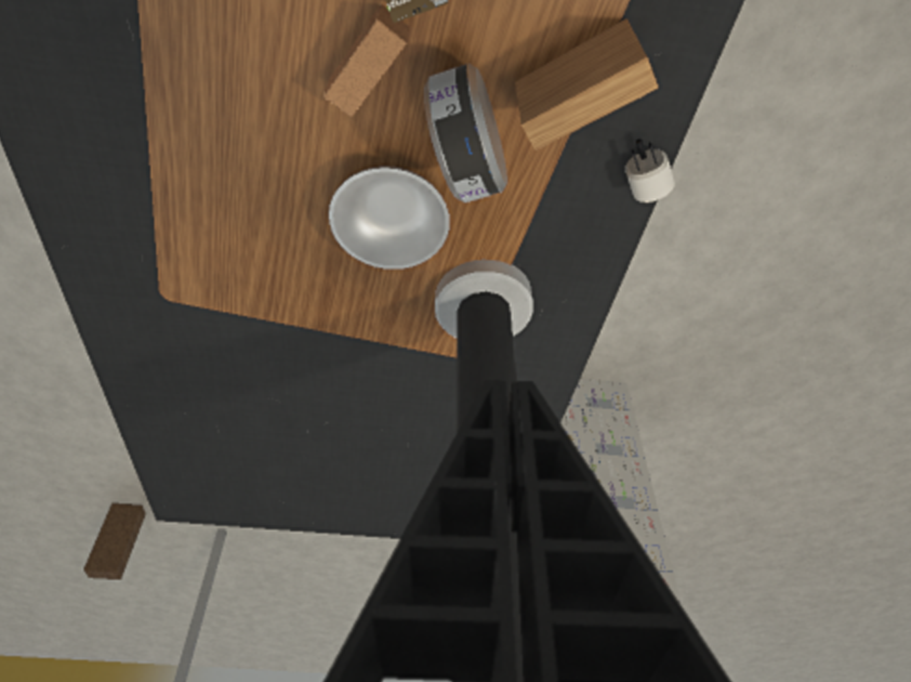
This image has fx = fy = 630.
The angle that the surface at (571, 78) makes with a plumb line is 0°.
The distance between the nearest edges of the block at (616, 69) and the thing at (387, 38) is 0.08 m.
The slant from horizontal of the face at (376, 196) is 1°.
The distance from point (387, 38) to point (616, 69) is 0.14 m.
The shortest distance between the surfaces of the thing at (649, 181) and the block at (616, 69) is 0.06 m.
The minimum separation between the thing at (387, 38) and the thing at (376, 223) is 0.04 m.
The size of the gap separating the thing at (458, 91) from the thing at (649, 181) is 0.09 m.
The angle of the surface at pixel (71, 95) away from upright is 90°.
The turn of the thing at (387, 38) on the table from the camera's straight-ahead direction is 40°.
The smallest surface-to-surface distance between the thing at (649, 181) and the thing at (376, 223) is 0.14 m.
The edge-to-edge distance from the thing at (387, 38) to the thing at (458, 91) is 0.02 m.
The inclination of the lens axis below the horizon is 44°.
